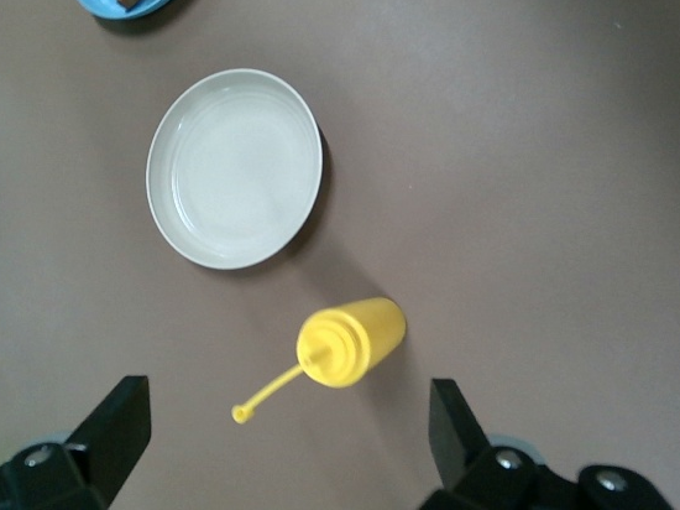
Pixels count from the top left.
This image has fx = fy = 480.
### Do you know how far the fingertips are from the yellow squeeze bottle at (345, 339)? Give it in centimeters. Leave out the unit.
12.6

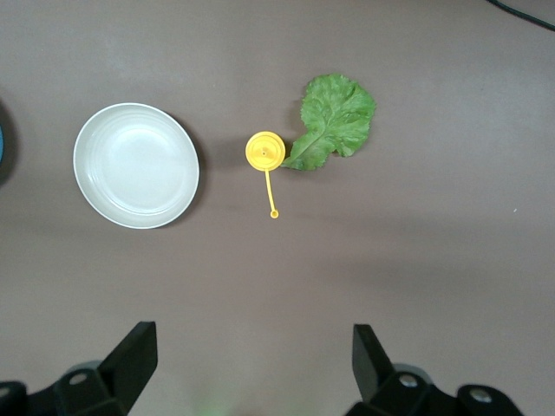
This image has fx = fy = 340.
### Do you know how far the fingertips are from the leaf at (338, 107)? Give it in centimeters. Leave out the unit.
42.4

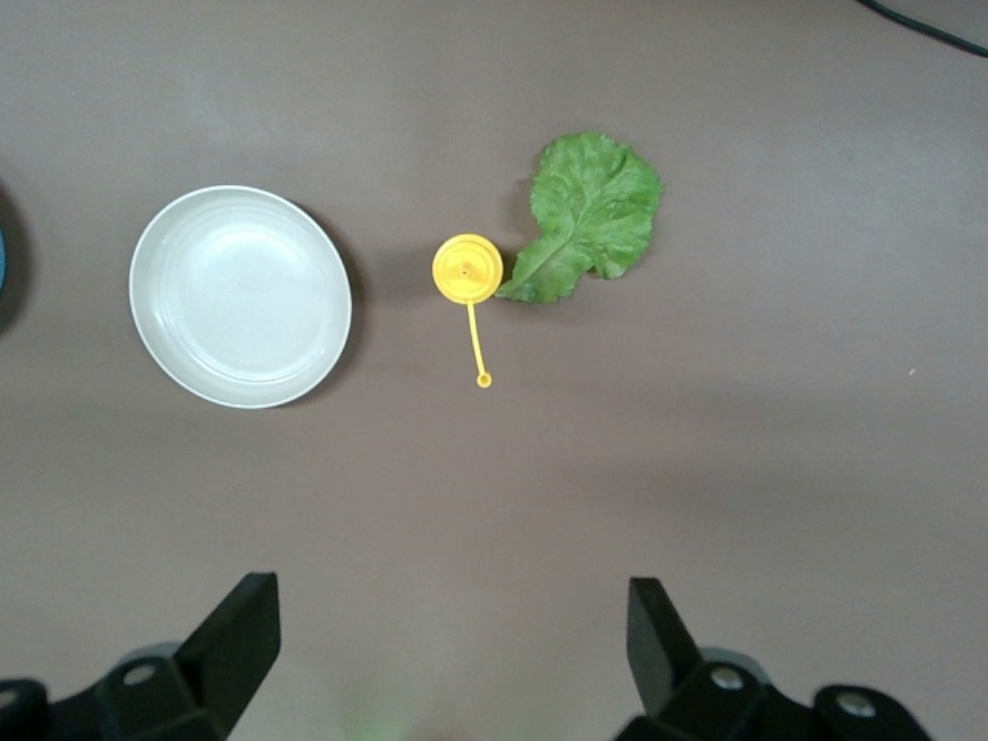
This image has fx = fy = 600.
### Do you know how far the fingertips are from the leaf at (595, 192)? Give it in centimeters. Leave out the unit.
42.6

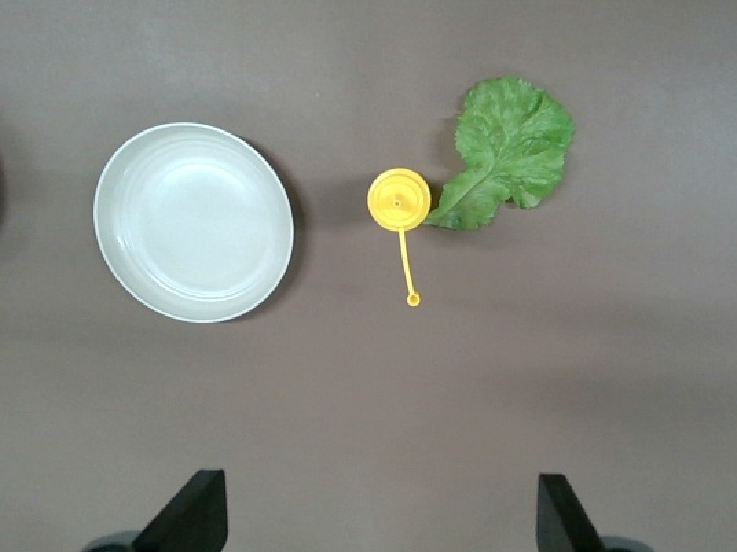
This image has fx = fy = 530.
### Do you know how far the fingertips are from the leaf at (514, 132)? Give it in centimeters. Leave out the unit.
42.3

